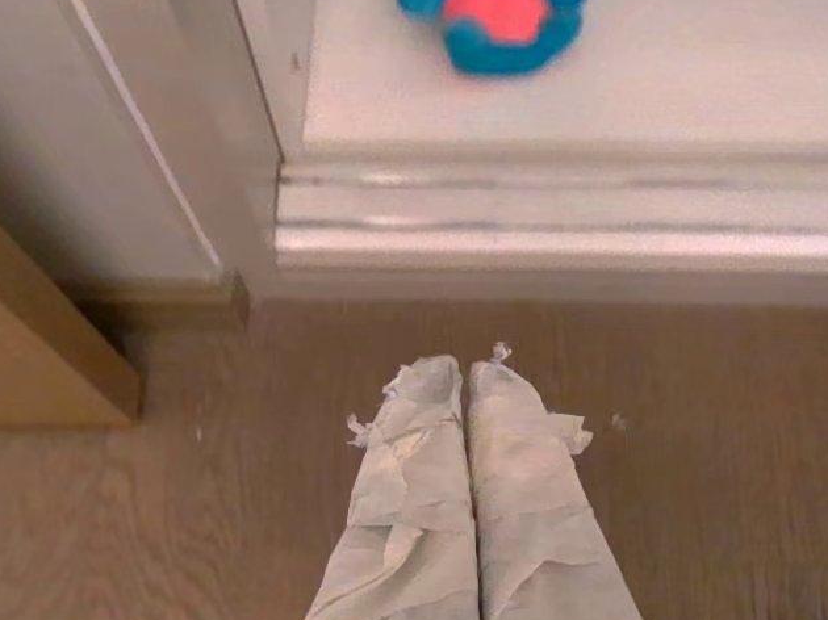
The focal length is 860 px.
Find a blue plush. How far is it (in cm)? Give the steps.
Pixel: (485, 57)
Edge pixels: (402, 9), (580, 9)
Apparent span = 580 - 402 = 178 px
Actual span ≈ 14.3 cm
Depth = focal length * actual span / apparent span = 860 * 14.3 / 178 = 69.1 cm
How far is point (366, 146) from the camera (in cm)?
71.4
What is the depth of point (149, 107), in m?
0.516
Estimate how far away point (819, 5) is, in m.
0.715
